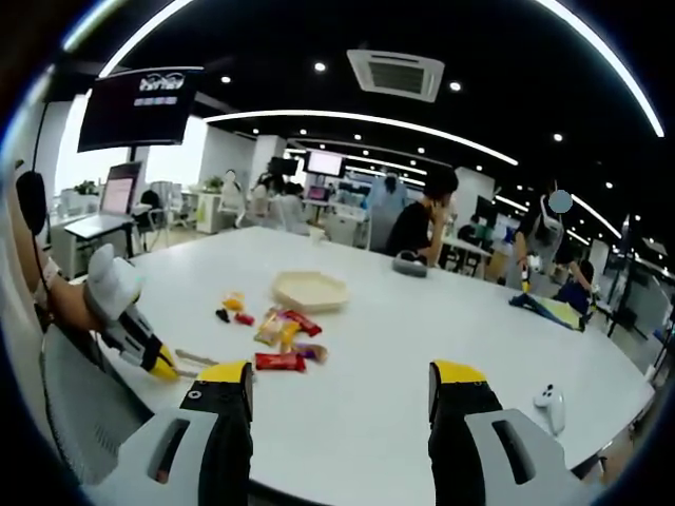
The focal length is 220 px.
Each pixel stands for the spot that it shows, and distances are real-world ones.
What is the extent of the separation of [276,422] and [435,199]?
4.269 feet

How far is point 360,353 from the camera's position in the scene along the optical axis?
410mm

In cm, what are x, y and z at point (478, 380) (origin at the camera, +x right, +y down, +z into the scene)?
(6.0, 5.2, 7.5)

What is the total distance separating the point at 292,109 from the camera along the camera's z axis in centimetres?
382.0

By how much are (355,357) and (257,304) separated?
268 mm

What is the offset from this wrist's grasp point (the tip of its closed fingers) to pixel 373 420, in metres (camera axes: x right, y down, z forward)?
(0.035, 0.172, 0.132)

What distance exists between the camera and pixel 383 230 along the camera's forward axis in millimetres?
1623

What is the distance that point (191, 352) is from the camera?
0.295m

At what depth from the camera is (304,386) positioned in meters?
0.304

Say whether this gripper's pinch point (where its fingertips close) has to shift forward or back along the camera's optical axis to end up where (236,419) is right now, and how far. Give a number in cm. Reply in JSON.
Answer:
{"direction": "back", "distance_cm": 6.7}

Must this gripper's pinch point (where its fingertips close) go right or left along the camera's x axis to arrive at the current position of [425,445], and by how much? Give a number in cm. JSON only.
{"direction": "right", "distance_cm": 10.5}

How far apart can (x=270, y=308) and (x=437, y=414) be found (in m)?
0.475

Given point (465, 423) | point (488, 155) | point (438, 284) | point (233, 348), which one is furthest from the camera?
point (488, 155)

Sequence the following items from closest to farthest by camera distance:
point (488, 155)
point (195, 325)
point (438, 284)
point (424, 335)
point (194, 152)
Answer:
point (195, 325) → point (424, 335) → point (438, 284) → point (488, 155) → point (194, 152)

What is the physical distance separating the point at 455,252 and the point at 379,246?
3.169m

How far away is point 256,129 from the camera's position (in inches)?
206.78

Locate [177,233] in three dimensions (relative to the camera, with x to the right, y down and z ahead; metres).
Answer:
(-2.984, -0.510, 3.245)

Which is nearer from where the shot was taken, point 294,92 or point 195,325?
point 195,325

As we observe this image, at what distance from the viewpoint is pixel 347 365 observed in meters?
0.371

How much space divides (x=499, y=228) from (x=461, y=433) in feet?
20.875

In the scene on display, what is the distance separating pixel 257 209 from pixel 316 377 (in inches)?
103.53

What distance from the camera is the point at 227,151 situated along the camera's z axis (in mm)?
5074

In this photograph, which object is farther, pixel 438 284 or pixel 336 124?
pixel 336 124

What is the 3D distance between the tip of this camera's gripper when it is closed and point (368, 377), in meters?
0.266

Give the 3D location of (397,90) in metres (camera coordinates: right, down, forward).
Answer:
(0.669, -2.076, 2.055)

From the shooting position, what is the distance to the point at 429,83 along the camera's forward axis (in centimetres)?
170.2
